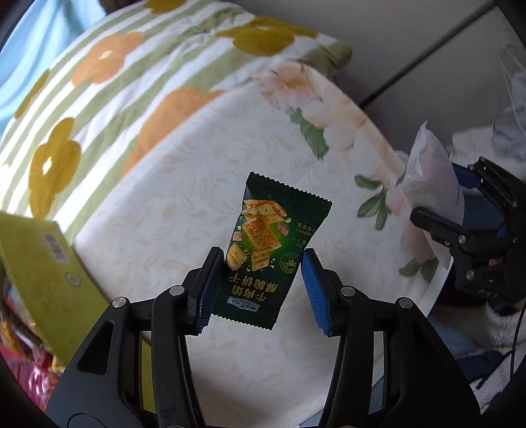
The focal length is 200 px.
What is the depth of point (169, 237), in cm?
18.5
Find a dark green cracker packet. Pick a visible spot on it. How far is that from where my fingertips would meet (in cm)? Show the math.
Where the fingertips would meet: pixel (261, 257), depth ~ 13.1 cm
Dark green cracker packet: pixel (280, 217), depth ~ 11.5 cm
Forward = object depth - fingertip depth = 11.5 - 13.1 = -1.6 cm
Right of the fingertips ~ 1.0 cm
Down from the fingertips ~ -2.7 cm
Straight-line distance = sqrt(forward**2 + right**2 + down**2) = sqrt((-1.6)**2 + 1.0**2 + (-2.7)**2) = 3.3 cm
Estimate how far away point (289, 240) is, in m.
0.12
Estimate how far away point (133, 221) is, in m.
0.18
